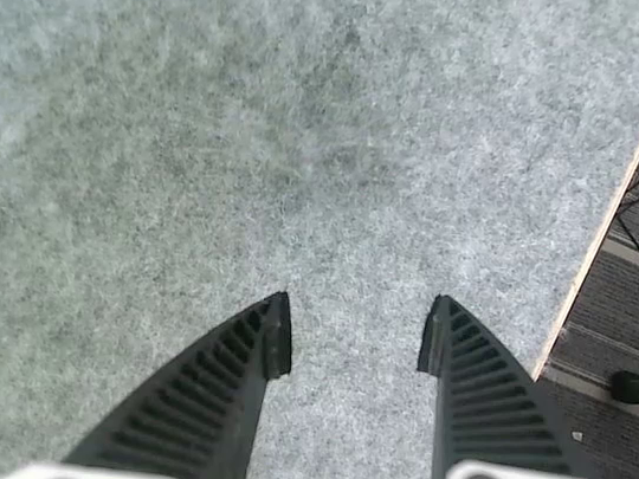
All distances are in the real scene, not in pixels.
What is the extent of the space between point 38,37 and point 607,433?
1.10m

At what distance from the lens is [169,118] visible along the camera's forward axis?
0.16m

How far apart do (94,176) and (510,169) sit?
0.414 feet

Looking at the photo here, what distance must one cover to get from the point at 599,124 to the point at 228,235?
0.12 meters

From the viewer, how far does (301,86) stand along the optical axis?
0.16 m

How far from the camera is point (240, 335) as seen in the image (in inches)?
4.48

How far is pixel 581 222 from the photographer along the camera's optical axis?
168 mm

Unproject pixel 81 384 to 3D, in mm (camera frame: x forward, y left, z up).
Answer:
(165, 72, -44)

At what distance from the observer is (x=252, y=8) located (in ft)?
0.51

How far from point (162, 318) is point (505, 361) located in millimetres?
103

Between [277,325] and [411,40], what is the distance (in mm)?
97

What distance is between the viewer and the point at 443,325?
114mm

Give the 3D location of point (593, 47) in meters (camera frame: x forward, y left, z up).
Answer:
(0.163, -0.085, 0.059)

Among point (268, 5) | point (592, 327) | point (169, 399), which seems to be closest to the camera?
point (169, 399)

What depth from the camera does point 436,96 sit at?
0.529ft

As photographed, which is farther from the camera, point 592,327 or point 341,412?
point 592,327

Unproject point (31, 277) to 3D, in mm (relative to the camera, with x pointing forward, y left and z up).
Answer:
(161, 85, -11)

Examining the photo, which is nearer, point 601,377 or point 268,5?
point 268,5

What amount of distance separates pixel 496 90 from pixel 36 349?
0.16 meters

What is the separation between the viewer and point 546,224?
167 millimetres

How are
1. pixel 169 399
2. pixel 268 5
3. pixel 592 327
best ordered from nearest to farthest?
pixel 169 399 → pixel 268 5 → pixel 592 327

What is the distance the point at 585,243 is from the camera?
0.553ft

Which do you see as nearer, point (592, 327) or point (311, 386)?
point (311, 386)
